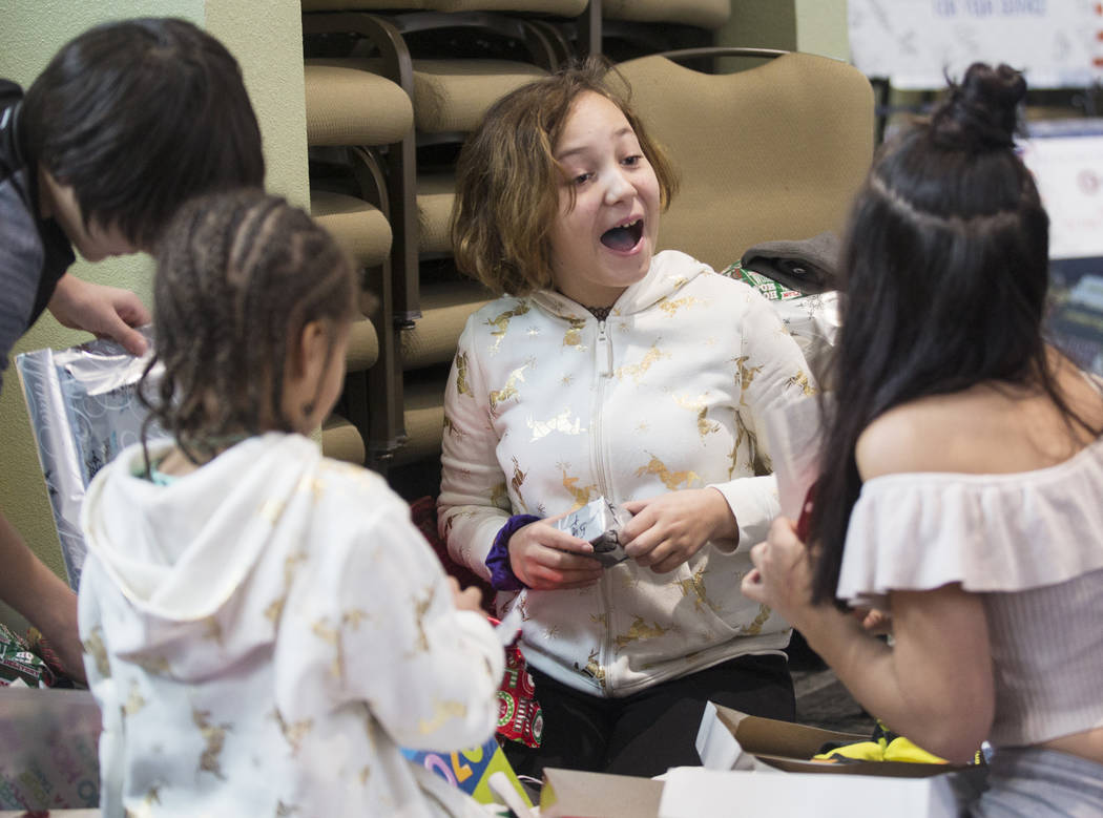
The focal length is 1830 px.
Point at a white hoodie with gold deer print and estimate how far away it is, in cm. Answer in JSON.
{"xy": [621, 448], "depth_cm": 199.7}
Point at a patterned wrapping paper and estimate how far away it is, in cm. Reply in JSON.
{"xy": [82, 424], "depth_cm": 187.9}
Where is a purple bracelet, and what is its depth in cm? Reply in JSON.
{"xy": [503, 554], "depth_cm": 200.2}
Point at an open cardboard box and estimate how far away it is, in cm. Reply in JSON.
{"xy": [788, 747], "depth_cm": 175.9}
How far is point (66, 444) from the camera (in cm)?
187.4
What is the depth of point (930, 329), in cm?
155.9
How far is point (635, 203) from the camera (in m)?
2.047
